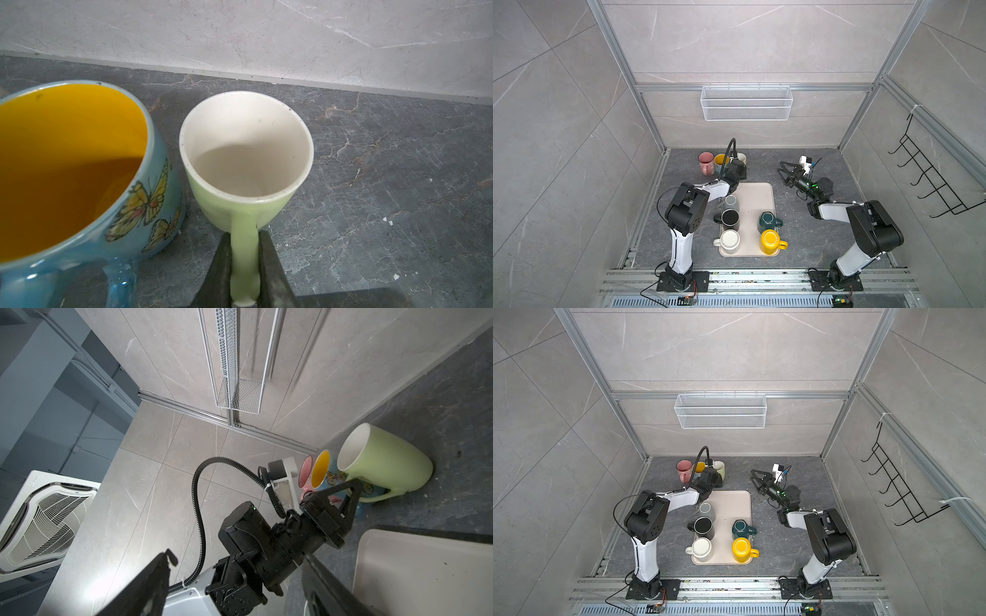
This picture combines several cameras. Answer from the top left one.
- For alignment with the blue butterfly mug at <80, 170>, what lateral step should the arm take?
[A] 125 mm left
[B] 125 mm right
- A
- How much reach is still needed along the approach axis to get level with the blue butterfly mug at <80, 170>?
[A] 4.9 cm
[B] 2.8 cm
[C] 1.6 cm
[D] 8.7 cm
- A
